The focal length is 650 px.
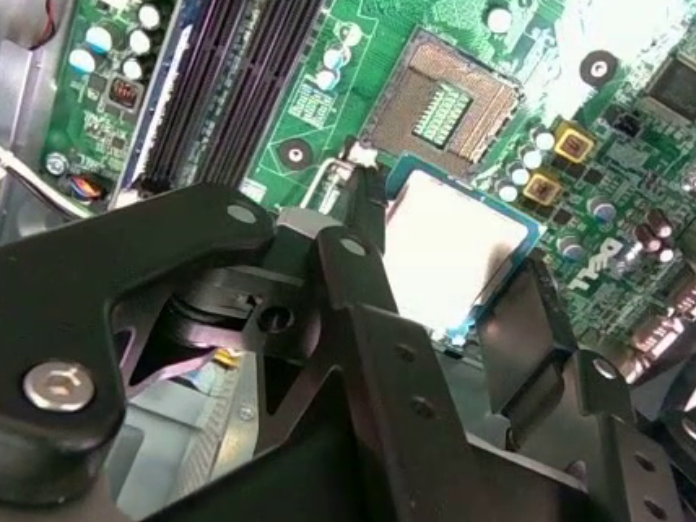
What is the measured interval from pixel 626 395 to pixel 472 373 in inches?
6.58

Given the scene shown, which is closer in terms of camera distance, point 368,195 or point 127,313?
point 127,313

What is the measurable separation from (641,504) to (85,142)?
215mm

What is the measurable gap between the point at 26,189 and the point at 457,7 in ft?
0.57

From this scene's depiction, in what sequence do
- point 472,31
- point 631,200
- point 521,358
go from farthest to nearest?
point 631,200, point 472,31, point 521,358

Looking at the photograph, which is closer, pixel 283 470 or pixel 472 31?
pixel 283 470

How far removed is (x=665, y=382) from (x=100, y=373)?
19.0cm

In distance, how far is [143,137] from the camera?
0.20 m

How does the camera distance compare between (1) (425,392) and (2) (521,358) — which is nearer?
(1) (425,392)

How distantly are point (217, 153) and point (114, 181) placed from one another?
4.3 cm

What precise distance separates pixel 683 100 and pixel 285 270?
169 millimetres

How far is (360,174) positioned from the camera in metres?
0.15

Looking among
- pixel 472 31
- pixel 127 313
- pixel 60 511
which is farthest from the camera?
pixel 472 31

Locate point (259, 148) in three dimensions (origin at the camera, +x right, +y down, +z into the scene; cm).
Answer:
(-3.0, -3.9, 22.9)

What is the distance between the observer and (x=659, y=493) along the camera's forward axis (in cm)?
8.4

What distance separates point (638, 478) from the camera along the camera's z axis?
8.5cm

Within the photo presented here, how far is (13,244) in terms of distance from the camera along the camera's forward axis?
0.08 meters

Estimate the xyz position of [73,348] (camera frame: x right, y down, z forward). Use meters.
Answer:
(-0.029, 0.009, 0.070)

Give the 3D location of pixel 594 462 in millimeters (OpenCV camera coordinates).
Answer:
(36, 30, 91)

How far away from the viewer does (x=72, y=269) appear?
8.1 centimetres

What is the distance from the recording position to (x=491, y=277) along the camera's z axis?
0.15m

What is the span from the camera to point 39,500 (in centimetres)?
6.4

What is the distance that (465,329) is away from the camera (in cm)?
16.1
